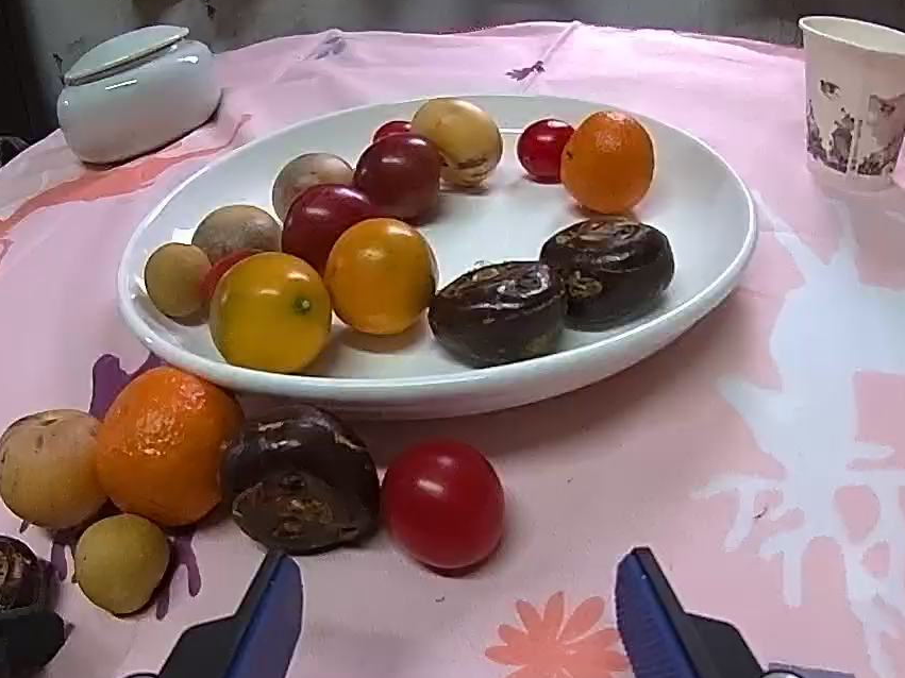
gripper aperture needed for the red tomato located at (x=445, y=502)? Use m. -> 0.029 m
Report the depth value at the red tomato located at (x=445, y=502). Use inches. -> 6.1 in
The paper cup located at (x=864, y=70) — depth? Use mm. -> 243 mm
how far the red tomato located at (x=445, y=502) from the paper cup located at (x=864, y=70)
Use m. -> 0.284 m
